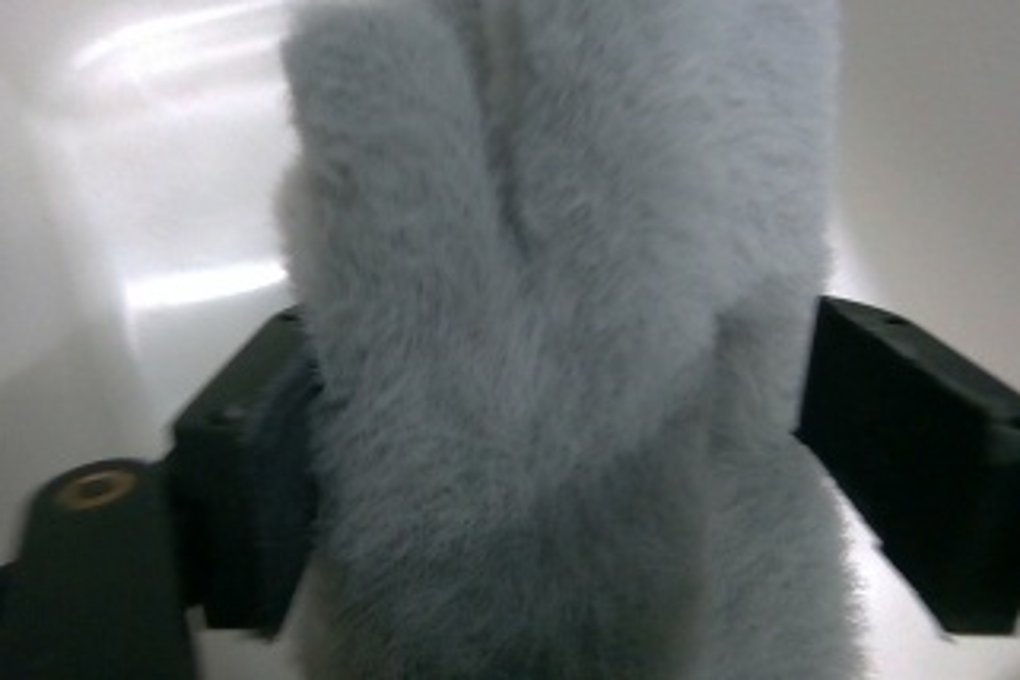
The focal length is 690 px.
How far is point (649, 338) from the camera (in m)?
0.083
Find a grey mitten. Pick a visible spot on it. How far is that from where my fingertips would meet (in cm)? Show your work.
Where the fingertips would meet: at (580, 344), depth ≈ 11.4 cm
Grey mitten: at (564, 284), depth ≈ 8.2 cm
Forward = object depth - fingertip depth = 8.2 - 11.4 = -3.2 cm
Right of the fingertips ≈ -0.5 cm
Down from the fingertips ≈ -0.9 cm
Straight-line distance = √(forward² + right² + down²) = √((-3.2)² + (-0.5)² + (-0.9)²) = 3.4 cm
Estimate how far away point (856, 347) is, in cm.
9.0
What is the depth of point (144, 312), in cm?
15.8
